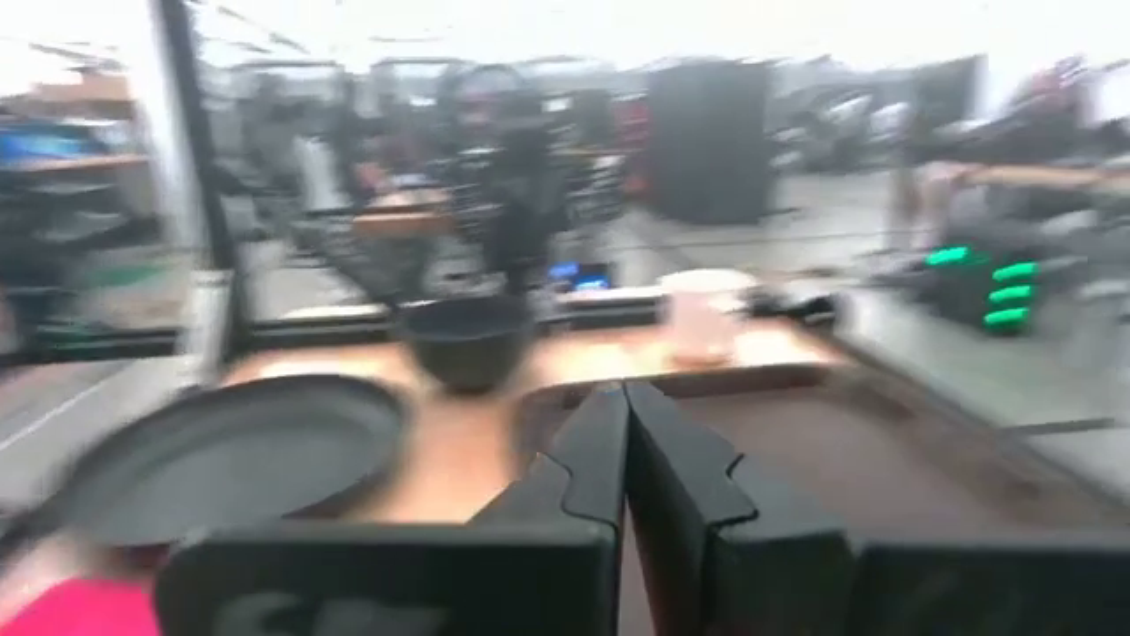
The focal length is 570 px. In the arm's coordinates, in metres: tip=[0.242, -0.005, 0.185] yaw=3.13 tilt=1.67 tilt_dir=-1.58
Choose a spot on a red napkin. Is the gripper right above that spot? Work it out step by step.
Red napkin: pixel (89, 608)
Going straight down, the gripper lands: below the image
Error right in the image ~ -0.284 m
Error up in the image ~ 0.167 m
Image right, in the arm's axes = (cos(yaw), sin(yaw)) = (cos(3.13), sin(3.13)) = (-1.000, 0.012)
Image up, in the arm's axes = (-sin(yaw), cos(yaw)) = (-0.012, -1.000)
Move = error right * image right + error up * image up = -0.284 * (-1.000, 0.012) + 0.167 * (-0.012, -1.000) = (0.282, -0.170) m
Target = tip + move = (0.242, -0.005) + (0.282, -0.170) = (0.524, -0.175) m
Length of the move = sqrt(0.282**2 + (-0.170)**2) = 0.329 m
Lined up (within 0.02 m)? 0.329 >= 0.02, so no
